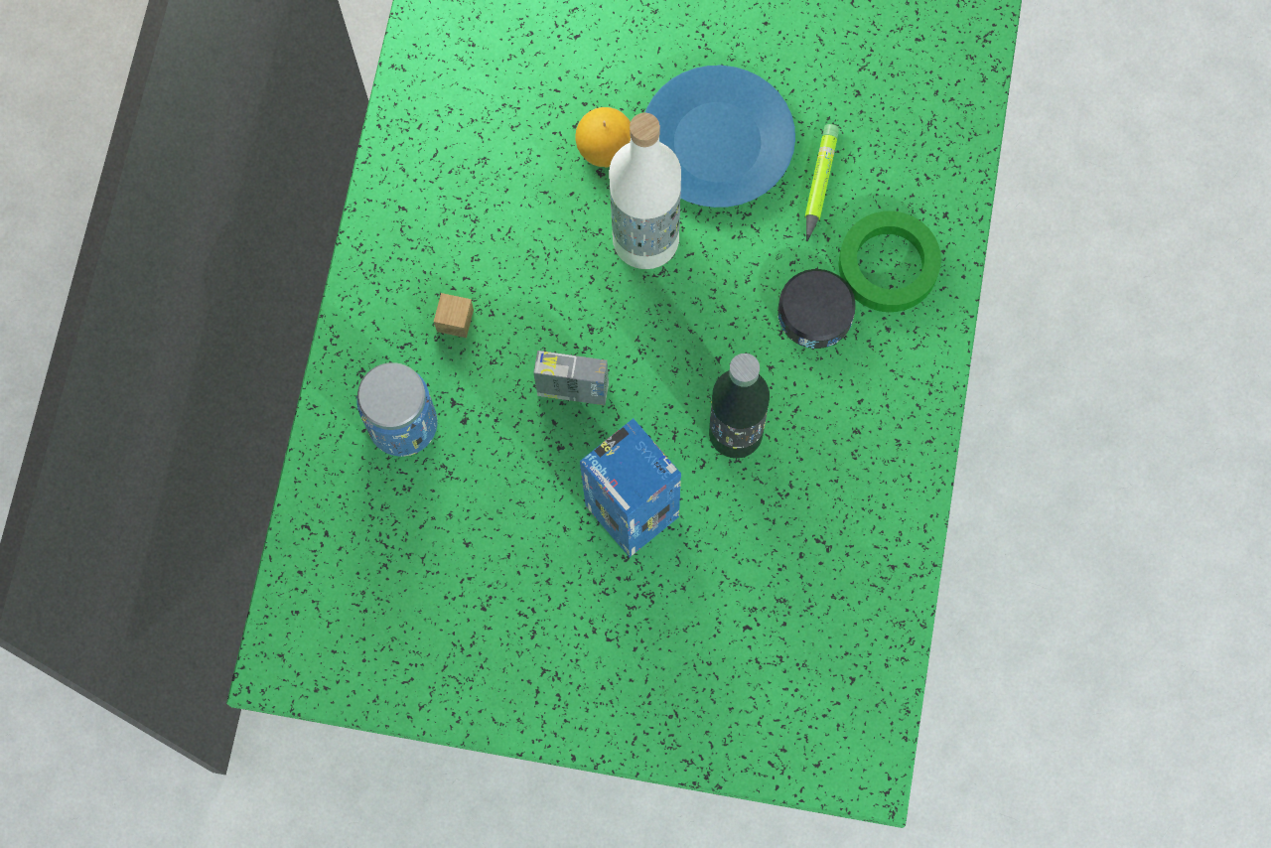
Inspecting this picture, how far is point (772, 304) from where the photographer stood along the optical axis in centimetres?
232.7

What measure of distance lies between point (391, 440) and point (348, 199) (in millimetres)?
324

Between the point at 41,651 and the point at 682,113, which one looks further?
the point at 682,113

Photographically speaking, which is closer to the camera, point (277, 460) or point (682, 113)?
point (682, 113)

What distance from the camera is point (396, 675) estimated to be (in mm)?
2210

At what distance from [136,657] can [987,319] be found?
1414 millimetres

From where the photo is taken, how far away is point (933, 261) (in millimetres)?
2314

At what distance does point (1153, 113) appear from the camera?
10.655ft

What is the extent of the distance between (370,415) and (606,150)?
16.36 inches

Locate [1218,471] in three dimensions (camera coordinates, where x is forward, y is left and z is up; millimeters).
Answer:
(3081, -872, -71)

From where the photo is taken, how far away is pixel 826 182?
235.4 cm

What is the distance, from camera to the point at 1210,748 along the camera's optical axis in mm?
2964

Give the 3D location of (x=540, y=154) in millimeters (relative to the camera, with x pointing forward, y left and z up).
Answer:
(2381, 110, 312)

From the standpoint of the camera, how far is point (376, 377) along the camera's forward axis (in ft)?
7.18

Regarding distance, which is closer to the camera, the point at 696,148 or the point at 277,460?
the point at 696,148

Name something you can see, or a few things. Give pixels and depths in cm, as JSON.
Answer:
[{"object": "box", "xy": [571, 377], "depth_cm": 221.6}]

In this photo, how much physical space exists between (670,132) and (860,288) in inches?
11.44

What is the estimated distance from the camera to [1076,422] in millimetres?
3105
